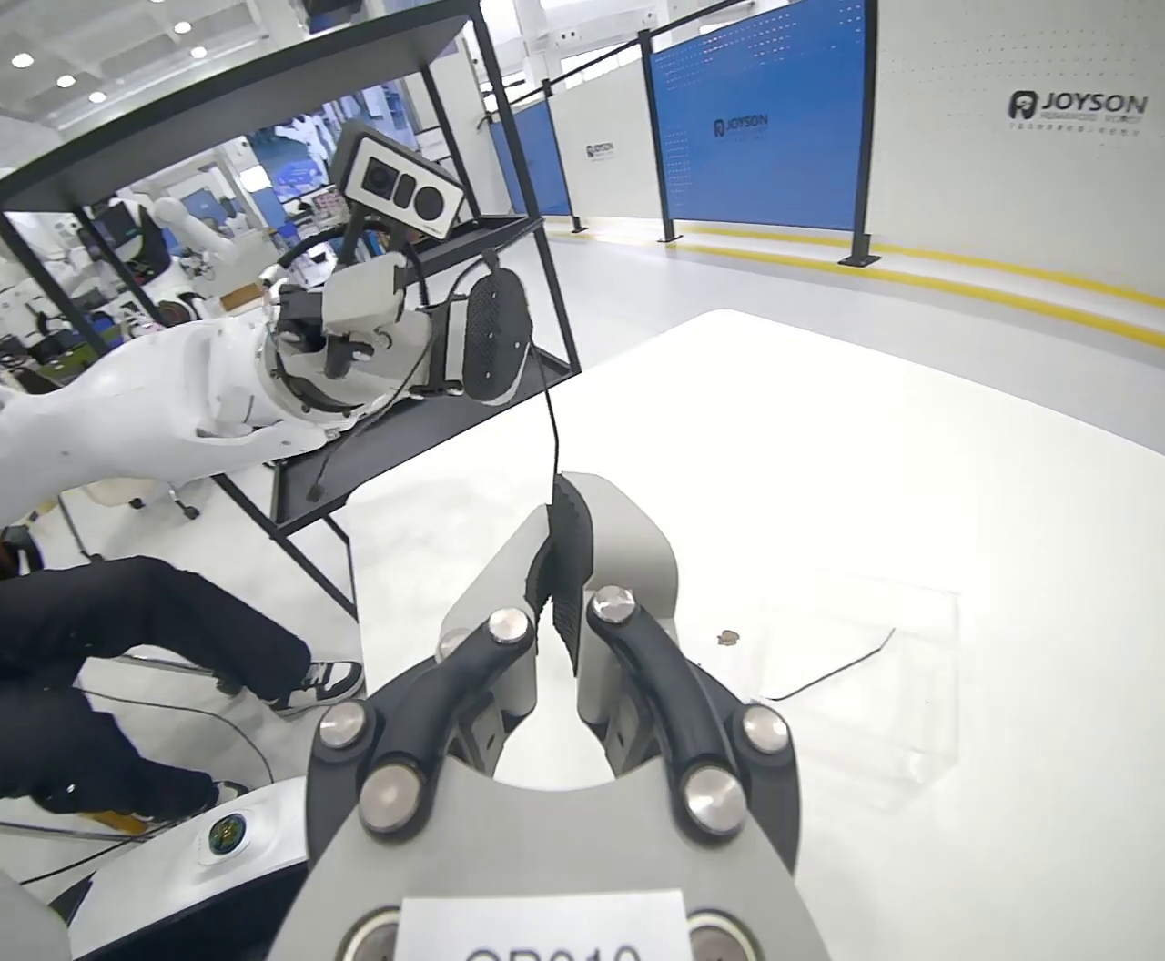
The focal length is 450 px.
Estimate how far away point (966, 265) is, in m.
1.279
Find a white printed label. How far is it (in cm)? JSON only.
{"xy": [637, 925], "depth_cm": 4.7}
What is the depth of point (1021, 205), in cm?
107.9
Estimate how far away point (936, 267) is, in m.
1.345
